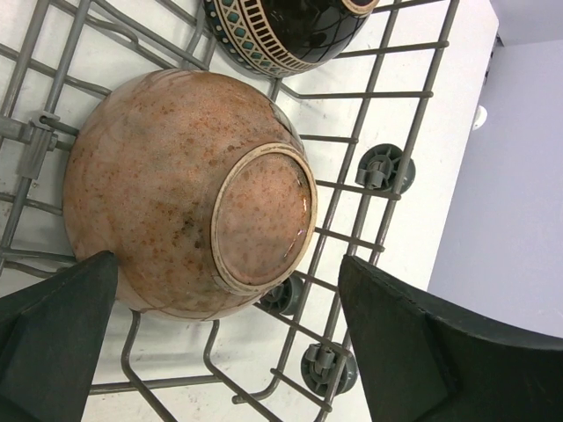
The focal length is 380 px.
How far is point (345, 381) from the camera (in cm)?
21.3
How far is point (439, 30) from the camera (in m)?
0.39
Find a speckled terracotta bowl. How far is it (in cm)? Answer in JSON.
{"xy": [191, 189], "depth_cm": 14.4}
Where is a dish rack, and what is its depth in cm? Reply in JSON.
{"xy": [35, 132], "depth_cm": 16.3}
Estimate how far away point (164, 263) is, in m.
0.15
